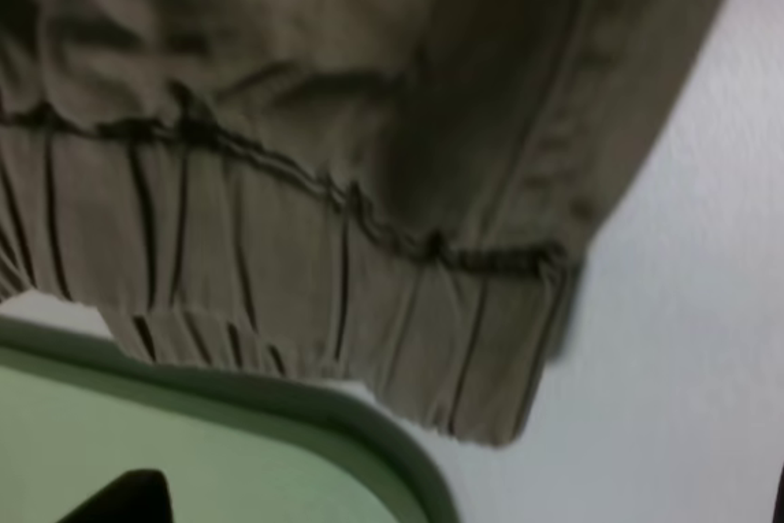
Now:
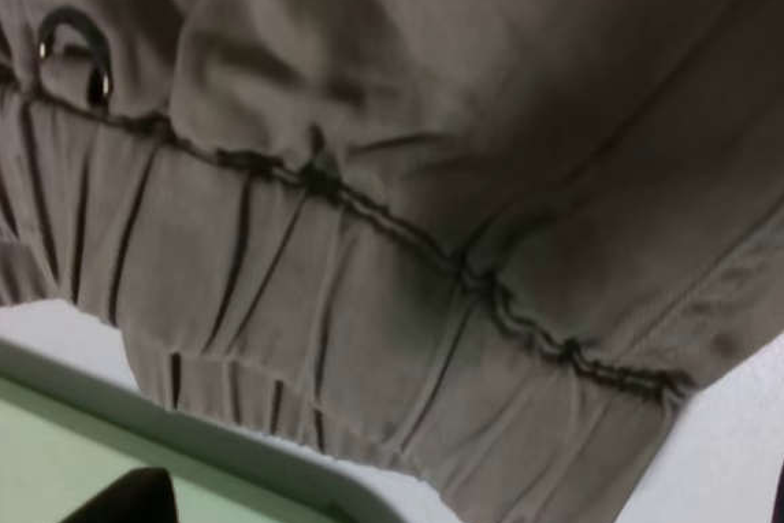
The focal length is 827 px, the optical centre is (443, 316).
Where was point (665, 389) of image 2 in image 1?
[541, 262]
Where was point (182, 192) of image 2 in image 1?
[82, 170]
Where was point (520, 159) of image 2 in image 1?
[354, 71]
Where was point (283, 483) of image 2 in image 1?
[289, 406]
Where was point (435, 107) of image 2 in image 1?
[275, 36]
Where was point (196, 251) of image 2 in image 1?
[111, 221]
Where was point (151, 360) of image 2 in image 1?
[119, 324]
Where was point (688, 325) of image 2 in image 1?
[532, 200]
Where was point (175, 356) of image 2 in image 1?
[139, 318]
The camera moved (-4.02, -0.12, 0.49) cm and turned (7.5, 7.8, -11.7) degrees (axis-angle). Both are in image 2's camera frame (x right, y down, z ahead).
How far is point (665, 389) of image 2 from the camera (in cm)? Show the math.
Same point in image 1: (541, 262)
Lens distortion: small
Without the rotation = (541, 262) rotated by (-7.5, -7.8, 11.7) degrees = (426, 379)
Parallax in x = 426 - 665 = -239 px
Pixels from centre = 426 - 443 = -17 px
Depth = (focal length * move right - pixels from centre * move ahead) / parallax = (827 * (-4.02) - (-17) * 0.49) / (-239) = (-3324.54 - (-8.33)) / (-239) = -3316.21 / (-239) = 13.9 cm
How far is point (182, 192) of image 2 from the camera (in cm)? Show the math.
Same point in image 1: (82, 170)
Lens distortion: small
Without the rotation = (82, 170) rotated by (-7.5, -7.8, 11.7) degrees = (-22, 188)
Parallax in x = -22 - 182 = -204 px
Pixels from centre = -22 - 443 = -465 px
Depth = (focal length * move right - pixels from centre * move ahead) / parallax = (827 * (-4.02) - (-465) * 0.49) / (-204) = (-3324.54 - (-227.85)) / (-204) = -3096.69 / (-204) = 15.2 cm
